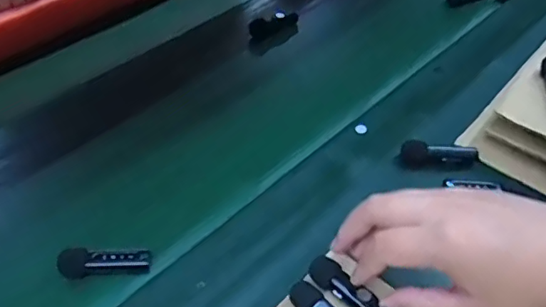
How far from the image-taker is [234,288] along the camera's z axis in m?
0.379

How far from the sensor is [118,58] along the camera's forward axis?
0.909 meters

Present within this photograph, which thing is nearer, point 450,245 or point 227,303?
point 450,245

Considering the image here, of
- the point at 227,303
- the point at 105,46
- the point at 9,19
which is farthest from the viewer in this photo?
the point at 105,46

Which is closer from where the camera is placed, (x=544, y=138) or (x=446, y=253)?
(x=446, y=253)

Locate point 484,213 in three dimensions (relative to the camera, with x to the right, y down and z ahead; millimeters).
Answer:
(120, 34, 310)

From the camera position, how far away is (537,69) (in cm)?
49.2

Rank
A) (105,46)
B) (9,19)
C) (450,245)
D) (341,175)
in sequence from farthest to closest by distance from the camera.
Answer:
(105,46)
(9,19)
(341,175)
(450,245)

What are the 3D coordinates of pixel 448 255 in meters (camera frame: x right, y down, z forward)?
(0.096, 0.055, 0.298)

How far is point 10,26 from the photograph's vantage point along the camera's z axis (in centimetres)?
57.6

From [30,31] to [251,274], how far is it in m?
0.391

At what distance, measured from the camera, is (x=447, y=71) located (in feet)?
1.863

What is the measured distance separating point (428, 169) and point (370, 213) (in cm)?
14.5

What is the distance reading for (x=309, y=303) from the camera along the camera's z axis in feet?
1.195

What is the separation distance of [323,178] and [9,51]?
1.225ft

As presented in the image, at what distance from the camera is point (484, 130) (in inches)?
18.89

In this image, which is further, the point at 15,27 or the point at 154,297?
the point at 15,27

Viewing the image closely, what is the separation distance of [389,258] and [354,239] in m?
0.039

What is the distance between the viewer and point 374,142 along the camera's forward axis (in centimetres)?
49.2

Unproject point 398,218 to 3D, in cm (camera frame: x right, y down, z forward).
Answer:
(7.5, 3.9, 32.7)

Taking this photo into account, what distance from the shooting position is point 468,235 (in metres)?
0.296

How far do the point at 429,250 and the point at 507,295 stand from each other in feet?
0.148
